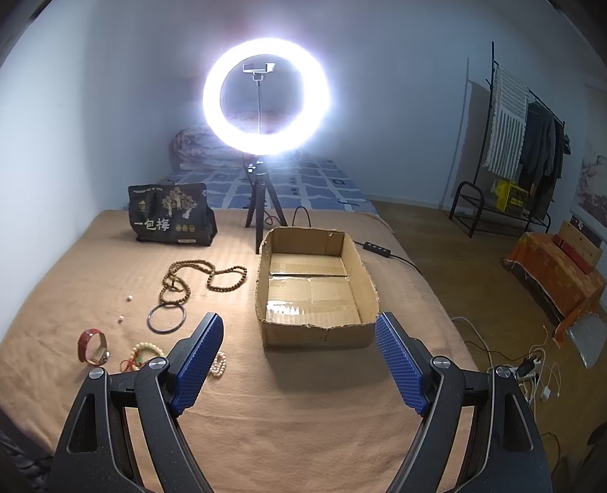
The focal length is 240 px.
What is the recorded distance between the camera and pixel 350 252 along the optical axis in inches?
18.46

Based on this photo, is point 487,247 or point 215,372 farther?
point 487,247

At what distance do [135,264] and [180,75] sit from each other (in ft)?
4.10

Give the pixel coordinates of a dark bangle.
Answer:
[166, 318]

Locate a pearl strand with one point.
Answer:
[219, 364]

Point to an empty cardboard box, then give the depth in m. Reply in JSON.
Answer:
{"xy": [316, 289], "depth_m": 0.427}

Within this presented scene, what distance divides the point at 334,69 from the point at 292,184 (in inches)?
43.17

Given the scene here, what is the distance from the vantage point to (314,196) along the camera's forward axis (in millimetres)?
910

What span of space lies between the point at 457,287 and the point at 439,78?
167.5 cm

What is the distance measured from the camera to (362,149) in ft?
5.55

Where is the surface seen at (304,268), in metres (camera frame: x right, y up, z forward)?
(0.002, -0.045, 0.473)

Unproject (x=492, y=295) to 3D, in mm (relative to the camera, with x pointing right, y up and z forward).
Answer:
(1021, -254, 943)

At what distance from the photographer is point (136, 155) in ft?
2.57

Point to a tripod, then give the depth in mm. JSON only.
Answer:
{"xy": [260, 195], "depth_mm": 514}

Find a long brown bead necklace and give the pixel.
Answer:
[200, 262]

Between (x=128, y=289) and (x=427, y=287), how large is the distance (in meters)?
0.63

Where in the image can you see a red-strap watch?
(92,345)

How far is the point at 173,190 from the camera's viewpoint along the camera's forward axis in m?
0.47

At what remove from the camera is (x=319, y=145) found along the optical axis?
5.448 feet

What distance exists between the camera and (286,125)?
1.427 ft

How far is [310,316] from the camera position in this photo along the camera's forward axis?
36.8 centimetres

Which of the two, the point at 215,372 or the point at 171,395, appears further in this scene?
the point at 215,372
